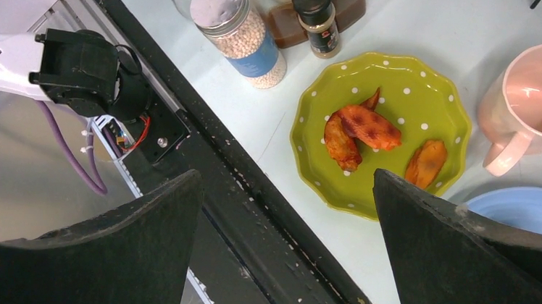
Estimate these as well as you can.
If x-coordinates increased from the right edge toward the left edge, would the small black-capped spice jar at pixel (x=312, y=4) have a lower x-coordinate than the pink cup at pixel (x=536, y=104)? Answer in JSON.
Answer:
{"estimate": "no"}
Which direction, right or left, would a camera pan that heads away from the pink cup? Answer in JSON.
Answer:
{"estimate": "left"}
Of the small black-capped spice jar at pixel (x=312, y=4) and the bead-filled jar at pixel (x=227, y=19), how many sit further right in the photo than the bead-filled jar at pixel (x=227, y=19): one or none? Answer in JSON.
Answer:
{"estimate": "one"}
When laying out callouts, which side of the bead-filled jar at pixel (x=227, y=19), left or right, is nearer the gripper? Answer in JSON.
Answer:
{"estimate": "right"}
